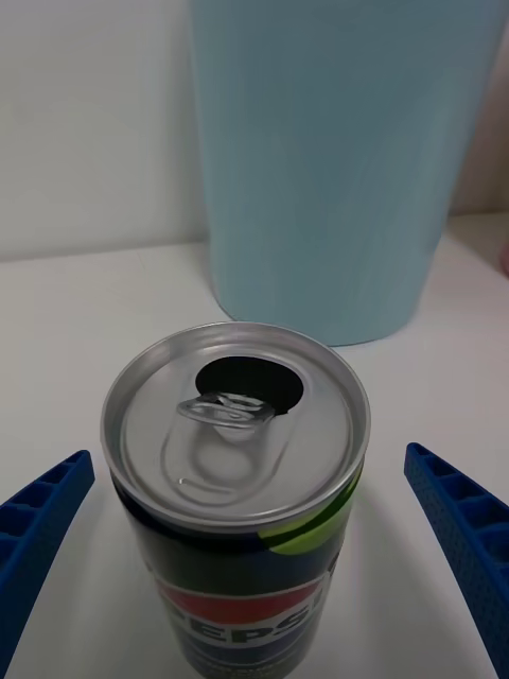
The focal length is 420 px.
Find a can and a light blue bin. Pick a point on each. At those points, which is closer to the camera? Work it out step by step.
Can: at (239, 480), depth ≈ 7.2 cm
Light blue bin: at (331, 168), depth ≈ 19.3 cm
Depths: 7.2 < 19.3
Closer to the camera: can
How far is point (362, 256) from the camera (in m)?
0.22
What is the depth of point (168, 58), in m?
0.29
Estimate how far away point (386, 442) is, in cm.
20.4
